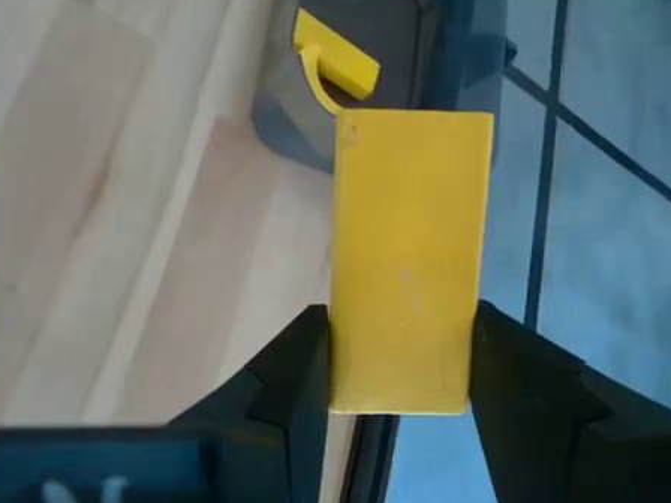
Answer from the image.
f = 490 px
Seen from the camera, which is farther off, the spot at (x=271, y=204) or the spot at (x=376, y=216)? the spot at (x=271, y=204)
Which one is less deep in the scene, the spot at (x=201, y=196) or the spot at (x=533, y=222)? the spot at (x=201, y=196)
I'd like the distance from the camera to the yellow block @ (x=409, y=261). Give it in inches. around 3.8 in
